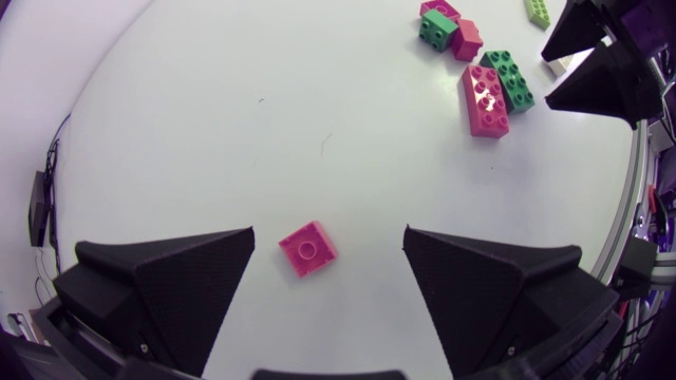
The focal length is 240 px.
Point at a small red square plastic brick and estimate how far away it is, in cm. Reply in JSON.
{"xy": [308, 248], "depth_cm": 16.5}
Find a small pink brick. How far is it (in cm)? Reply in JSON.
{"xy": [466, 45], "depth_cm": 17.1}
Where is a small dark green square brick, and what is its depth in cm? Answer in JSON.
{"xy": [437, 26], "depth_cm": 17.2}
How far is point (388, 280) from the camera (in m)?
0.169
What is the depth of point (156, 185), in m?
0.222
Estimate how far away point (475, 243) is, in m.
0.066
